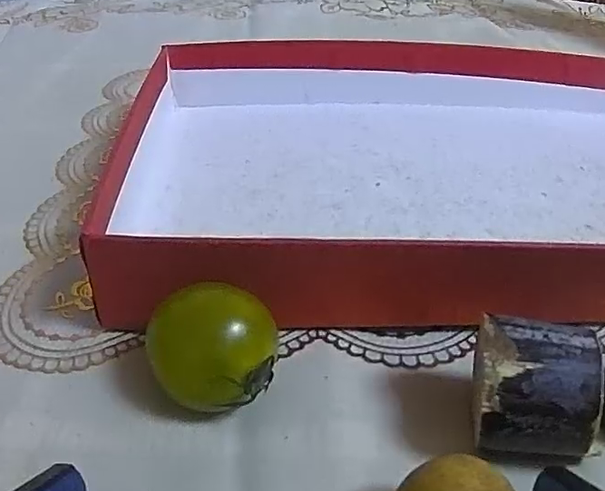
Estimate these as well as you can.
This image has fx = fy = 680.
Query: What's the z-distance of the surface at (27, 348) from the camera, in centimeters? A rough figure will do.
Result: 19
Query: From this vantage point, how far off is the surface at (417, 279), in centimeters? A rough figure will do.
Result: 19
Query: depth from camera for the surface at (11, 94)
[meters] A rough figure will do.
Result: 0.38
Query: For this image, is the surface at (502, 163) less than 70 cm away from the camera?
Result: Yes
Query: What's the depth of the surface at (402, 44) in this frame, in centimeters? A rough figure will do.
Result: 34
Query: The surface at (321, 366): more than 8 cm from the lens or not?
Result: Yes
